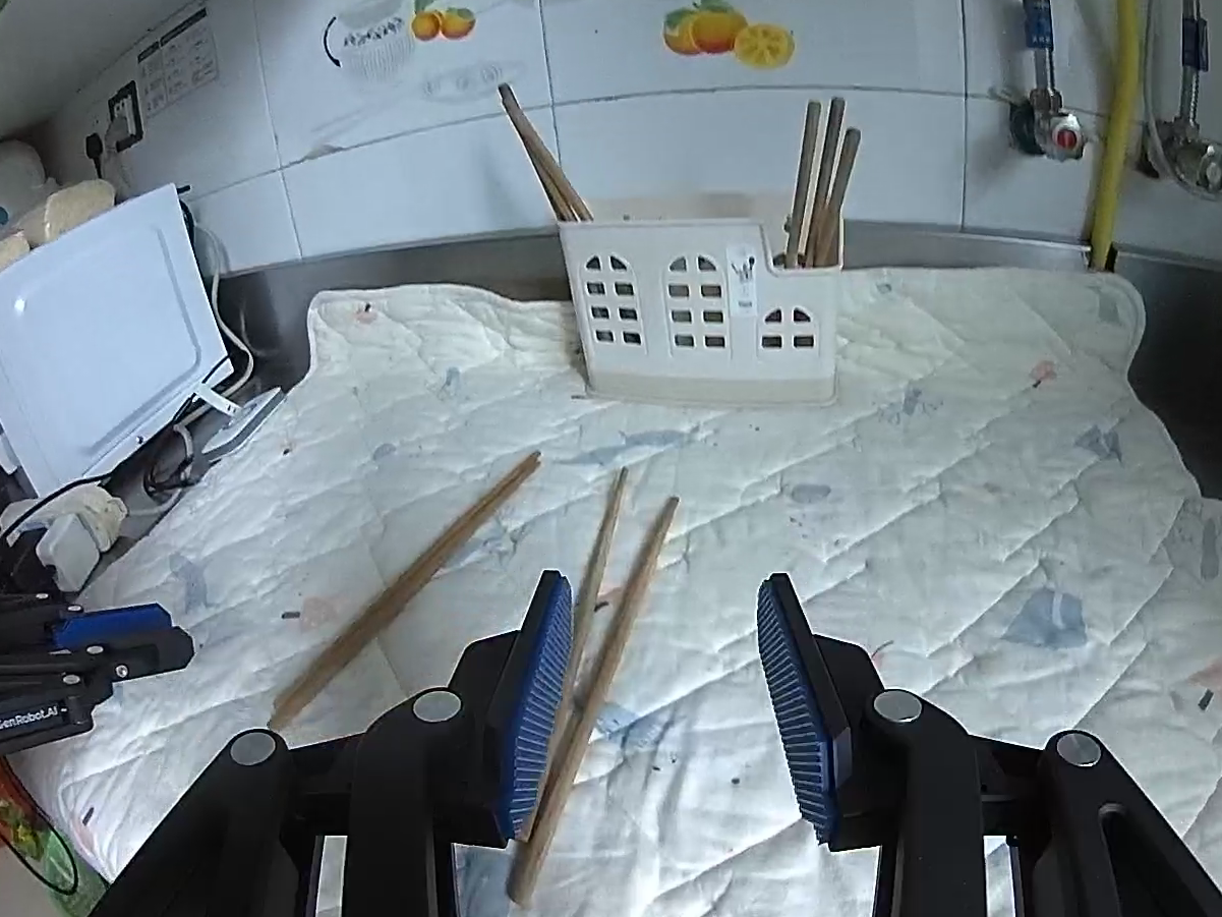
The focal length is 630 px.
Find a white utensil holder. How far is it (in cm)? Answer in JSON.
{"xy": [686, 307], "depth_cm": 42.1}
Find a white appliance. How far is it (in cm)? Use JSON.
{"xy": [126, 317], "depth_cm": 45.6}
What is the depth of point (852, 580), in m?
0.299
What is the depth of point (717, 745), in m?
0.230
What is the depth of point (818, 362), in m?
0.429
